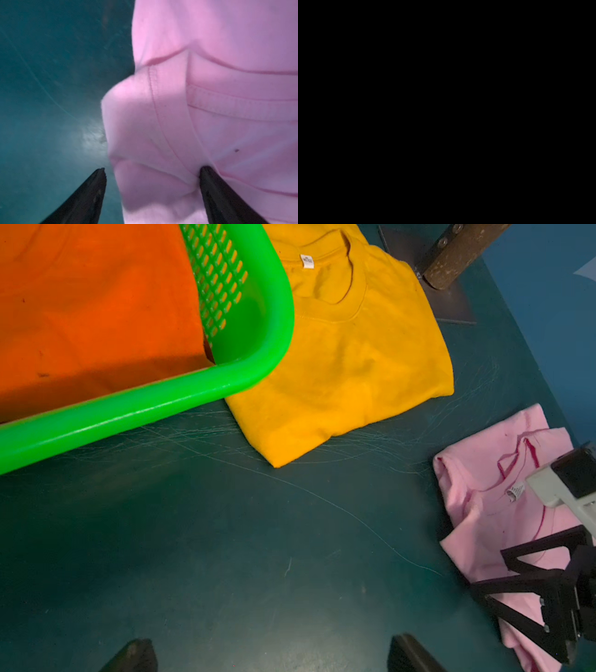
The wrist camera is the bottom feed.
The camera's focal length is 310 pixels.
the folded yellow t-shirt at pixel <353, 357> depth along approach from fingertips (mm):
255
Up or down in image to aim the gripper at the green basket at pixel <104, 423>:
up
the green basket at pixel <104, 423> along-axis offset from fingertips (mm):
57
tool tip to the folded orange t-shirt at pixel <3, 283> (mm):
241
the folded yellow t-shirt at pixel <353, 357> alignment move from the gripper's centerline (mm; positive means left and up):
[-78, 27]
